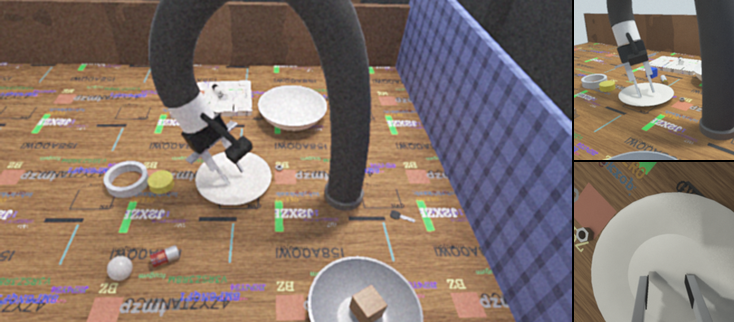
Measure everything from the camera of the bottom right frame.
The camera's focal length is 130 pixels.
* **distance from the plate at 676,251 to the nut at 581,234:** 118 mm.
* **distance from the surface at 680,267 to the surface at 592,289:** 120 mm.
* **distance from the surface at 677,178 to the surface at 679,183:** 6 mm.
* **distance from the surface at 661,232 to the surface at 673,171:** 63 mm.
* **camera depth of the nut at 581,234:** 162 mm.
